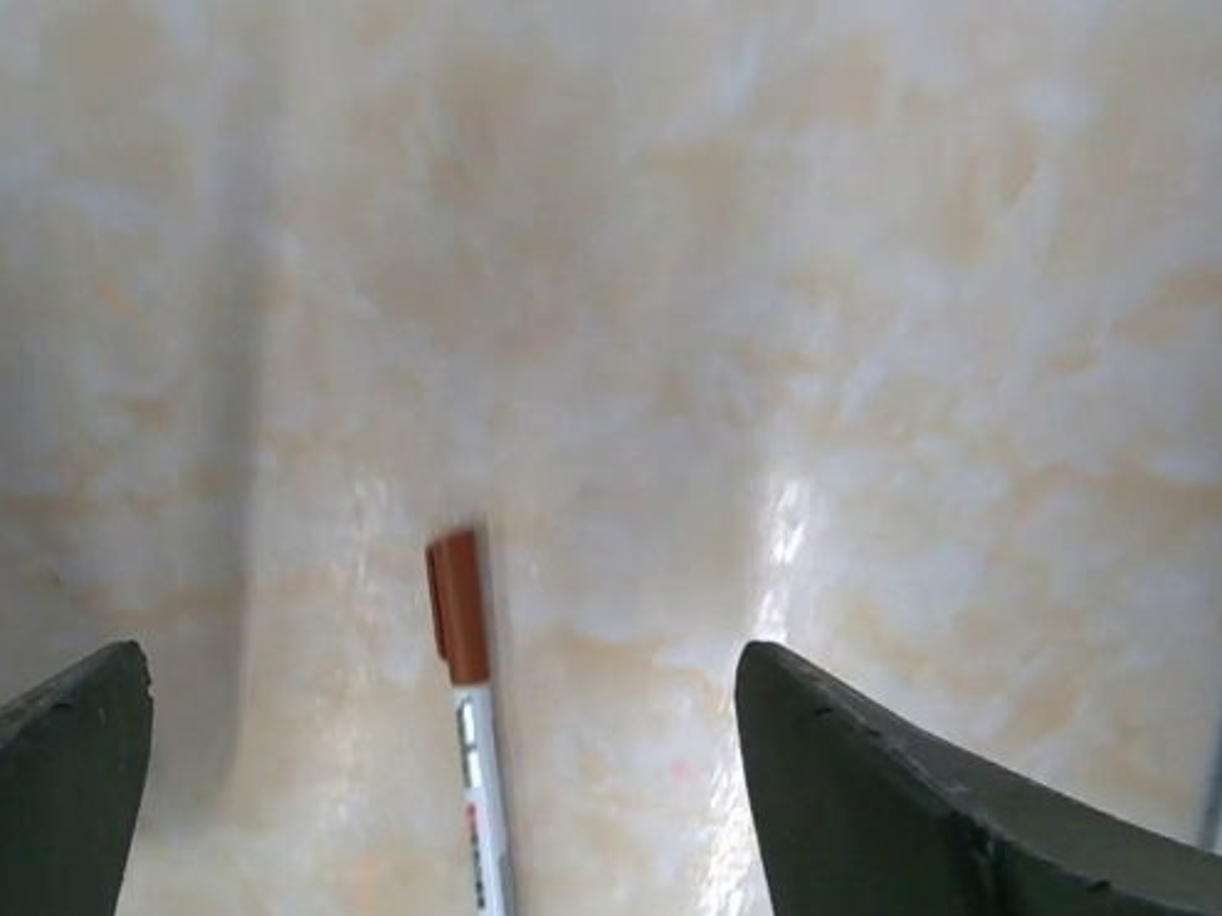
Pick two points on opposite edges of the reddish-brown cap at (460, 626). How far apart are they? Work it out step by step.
True size ~ 4.2 cm
Opposite edges: (449, 533), (468, 685)
Size in pixels = sqrt((468 - 449)**2 + (685 - 533)**2) = 153 px
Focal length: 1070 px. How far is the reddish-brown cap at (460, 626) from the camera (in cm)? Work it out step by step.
Distance = focal length * true size / size in pixels = 1070 * 4.2 / 153 = 29.4 cm
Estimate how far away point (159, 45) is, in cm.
29.3
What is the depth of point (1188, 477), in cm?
26.3
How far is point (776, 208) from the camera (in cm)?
27.2
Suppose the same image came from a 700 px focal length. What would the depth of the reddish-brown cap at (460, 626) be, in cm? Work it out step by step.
Distance = focal length * true size / size in pixels = 700 * 4.2 / 153 = 19.2 cm
